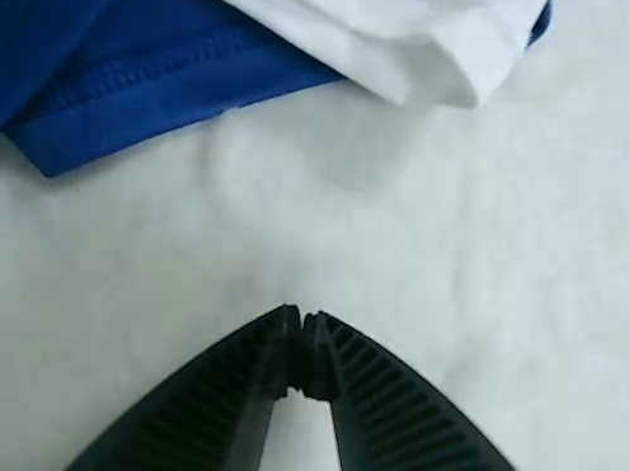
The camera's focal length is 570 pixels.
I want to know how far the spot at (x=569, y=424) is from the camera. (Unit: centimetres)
Approx. 15.2 cm
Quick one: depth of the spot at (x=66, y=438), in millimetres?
Approx. 146 mm
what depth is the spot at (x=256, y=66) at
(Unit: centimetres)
Approx. 15.7 cm
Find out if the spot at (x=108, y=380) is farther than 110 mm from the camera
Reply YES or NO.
YES
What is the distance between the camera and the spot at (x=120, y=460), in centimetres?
Approx. 8.5 cm
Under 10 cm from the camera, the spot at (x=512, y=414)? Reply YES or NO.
NO
